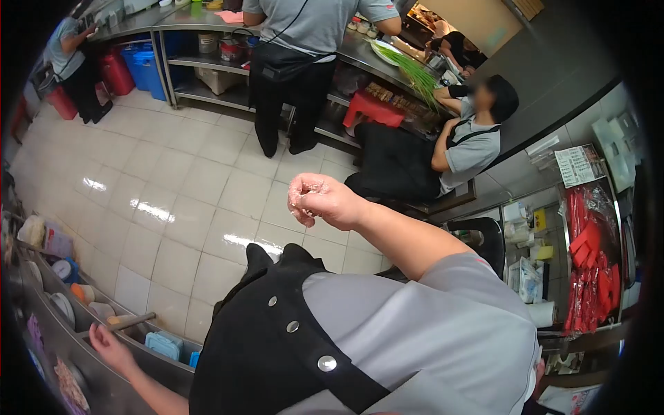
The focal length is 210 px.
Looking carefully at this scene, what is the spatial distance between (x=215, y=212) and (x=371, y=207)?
1.156 meters

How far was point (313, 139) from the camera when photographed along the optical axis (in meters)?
1.407

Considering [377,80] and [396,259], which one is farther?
[377,80]

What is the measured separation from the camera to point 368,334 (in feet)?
0.507

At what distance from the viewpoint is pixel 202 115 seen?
4.416 ft

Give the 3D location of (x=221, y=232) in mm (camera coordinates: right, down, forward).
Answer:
(-617, 118, 1171)

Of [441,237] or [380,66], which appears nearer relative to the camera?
[441,237]

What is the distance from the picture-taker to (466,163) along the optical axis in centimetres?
76.7

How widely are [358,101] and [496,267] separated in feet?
4.086

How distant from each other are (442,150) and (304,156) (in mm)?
1000

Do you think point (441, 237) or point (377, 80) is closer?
point (441, 237)

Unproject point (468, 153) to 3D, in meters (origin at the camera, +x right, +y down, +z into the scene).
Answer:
(0.625, -0.257, 0.742)

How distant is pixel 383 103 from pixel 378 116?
0.097 metres

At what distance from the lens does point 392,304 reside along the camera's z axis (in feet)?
0.579

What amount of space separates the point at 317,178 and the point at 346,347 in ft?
0.780

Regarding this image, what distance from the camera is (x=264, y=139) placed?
1246 mm

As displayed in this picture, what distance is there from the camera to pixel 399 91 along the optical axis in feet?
3.289

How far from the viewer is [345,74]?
100.1cm

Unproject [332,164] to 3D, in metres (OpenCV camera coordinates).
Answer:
(0.064, -0.358, 1.568)

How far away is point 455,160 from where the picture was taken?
2.621 ft

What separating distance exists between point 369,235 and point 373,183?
32.33 inches
